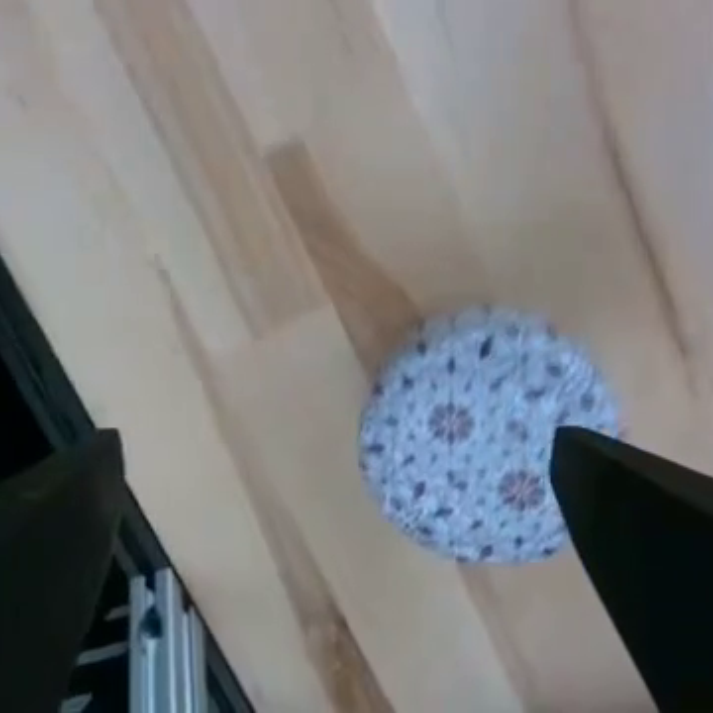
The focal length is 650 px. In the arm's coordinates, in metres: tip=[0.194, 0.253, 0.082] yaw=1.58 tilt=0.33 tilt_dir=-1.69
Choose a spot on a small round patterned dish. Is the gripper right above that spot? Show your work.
Small round patterned dish: pixel (488, 379)
Spot straight below the gripper: (401, 375)
Gap right in the picture: about 0.020 m
Gap up in the picture: about 0.001 m
Picture right, in the arm's axes = (cos(yaw), sin(yaw)) = (cos(1.58), sin(1.58)) = (-0.009, 1.000)
Picture up, in the arm's axes = (-sin(yaw), cos(yaw)) = (-1.000, -0.009)
Move = gap right * picture right + gap up * picture up = 0.020 * (-0.009, 1.000) + 0.001 * (-1.000, -0.009) = (-0.001, 0.020) m
Goal = tip + move = (0.194, 0.253) + (-0.001, 0.020) = (0.193, 0.273) m
Distance to move = sqrt((-0.001)^2 + 0.020^2) = 0.02002 m
Lined up (within 0.02 m)? 0.02002 >= 0.02, so no
